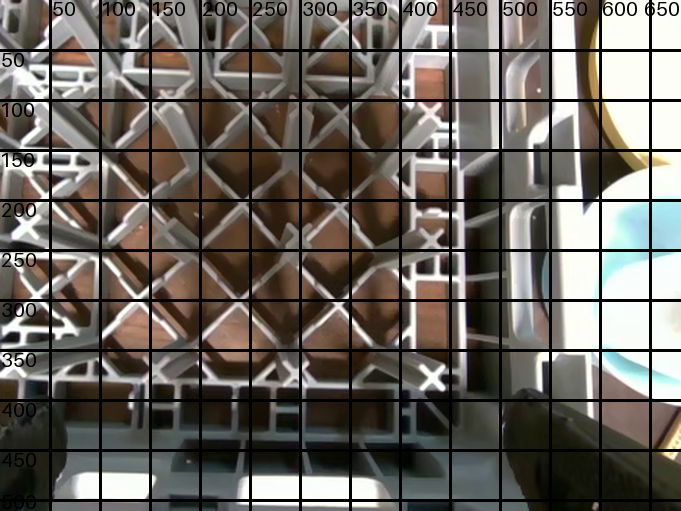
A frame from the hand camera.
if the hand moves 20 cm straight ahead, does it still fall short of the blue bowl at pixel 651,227 No
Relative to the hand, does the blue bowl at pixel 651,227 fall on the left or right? Right
